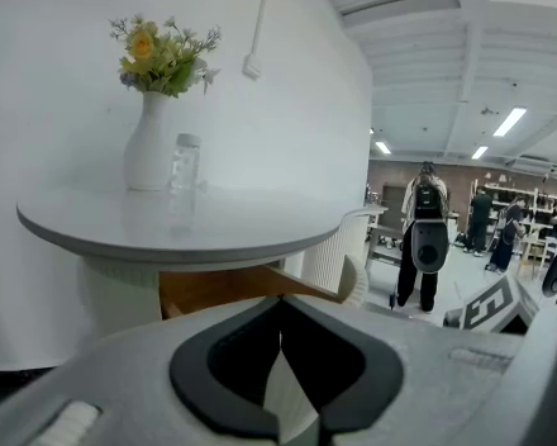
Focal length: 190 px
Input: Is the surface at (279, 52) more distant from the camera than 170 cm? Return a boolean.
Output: False
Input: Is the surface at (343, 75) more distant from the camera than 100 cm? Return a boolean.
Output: True
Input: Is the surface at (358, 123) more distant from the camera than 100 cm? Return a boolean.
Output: True
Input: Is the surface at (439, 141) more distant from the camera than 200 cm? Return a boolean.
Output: True
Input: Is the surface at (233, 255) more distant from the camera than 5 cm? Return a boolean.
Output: True
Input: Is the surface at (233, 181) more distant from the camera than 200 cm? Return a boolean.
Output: False
